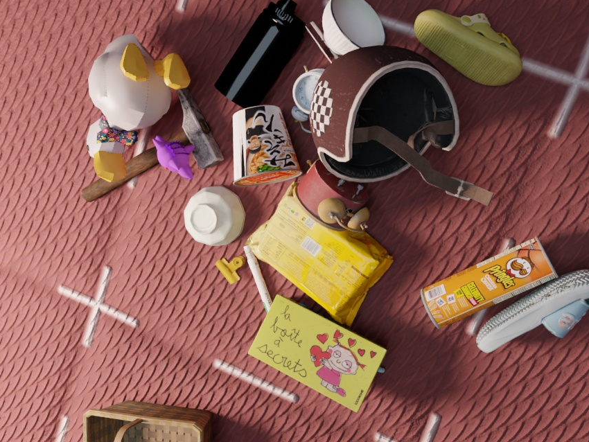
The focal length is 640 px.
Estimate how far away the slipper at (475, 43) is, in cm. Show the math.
Opposite edges: (425, 10), (517, 77)
Real size across the view ≈ 18.8 cm
Size in the image = √((517 − 425)² + (77 − 10)²) = 114 px
Depth = focal length × real size ÷ size in the image = 640 × 18.8 ÷ 114 = 105.5 cm
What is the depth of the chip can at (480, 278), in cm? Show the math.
Opposite edges: (425, 310), (548, 256)
Real size across the view ≈ 22.6 cm
Size in the image = √((548 − 425)² + (310 − 256)²) = 134 px
Depth = focal length × real size ÷ size in the image = 640 × 22.6 ÷ 134 = 107.9 cm
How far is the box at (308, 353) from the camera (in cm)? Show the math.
Opposite edges: (261, 325), (372, 382)
Real size across the view ≈ 22.4 cm
Size in the image = √((372 − 261)² + (382 − 325)²) = 125 px
Depth = focal length × real size ÷ size in the image = 640 × 22.4 ÷ 125 = 114.7 cm
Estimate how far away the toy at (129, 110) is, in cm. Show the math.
Opposite edges: (179, 56), (97, 176)
Real size across the view ≈ 25.9 cm
Size in the image = √((179 − 97)² + (176 − 56)²) = 145 px
Depth = focal length × real size ÷ size in the image = 640 × 25.9 ÷ 145 = 114.3 cm
